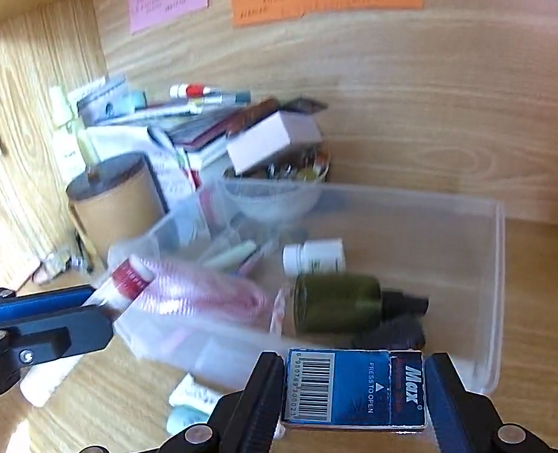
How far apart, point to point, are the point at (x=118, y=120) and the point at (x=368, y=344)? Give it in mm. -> 360mm
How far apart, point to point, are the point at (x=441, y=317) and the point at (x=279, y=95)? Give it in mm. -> 291mm
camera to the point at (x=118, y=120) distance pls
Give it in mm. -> 393mm
